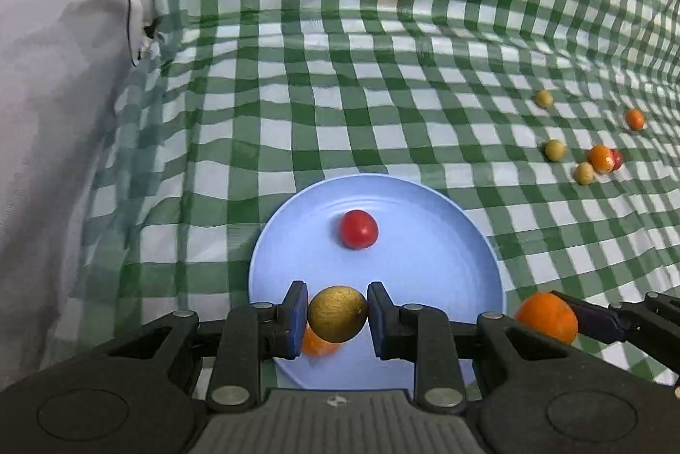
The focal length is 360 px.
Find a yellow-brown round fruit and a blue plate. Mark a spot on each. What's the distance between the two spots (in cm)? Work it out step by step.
Yellow-brown round fruit: at (337, 308), depth ≈ 12.6 cm
Blue plate: at (428, 256), depth ≈ 29.5 cm
Gap across the image ≈ 7.6 cm
Depth gap = 29.5 - 12.6 = 16.9 cm
Distance = √(gap across the image² + depth gap²) = √(7.6² + 16.9²) = 18.5 cm
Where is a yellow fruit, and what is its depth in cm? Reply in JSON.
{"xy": [542, 97], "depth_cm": 44.4}
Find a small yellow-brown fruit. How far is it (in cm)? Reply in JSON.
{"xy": [583, 174], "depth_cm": 37.2}
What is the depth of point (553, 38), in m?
0.56
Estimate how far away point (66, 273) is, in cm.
22.8
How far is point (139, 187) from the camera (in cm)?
28.1
